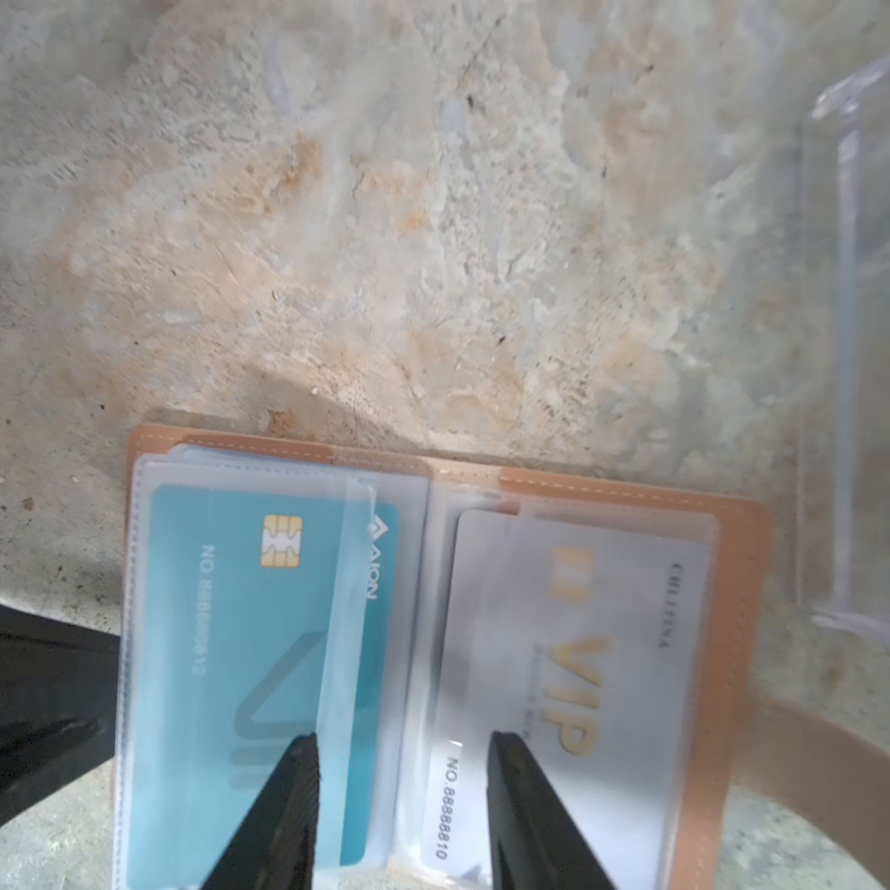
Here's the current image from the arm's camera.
1. If a detector's box slid from the white VIP card near (586, 654) onto the light-blue card near (239, 654) by mistake, did it slide left or right?
left
2. To stop the light-blue card near (239, 654) from being pushed sideways into the white VIP card near (586, 654), which side of the light-blue card near (239, 654) should a stopper go on, right or left, as the camera sees it?
right
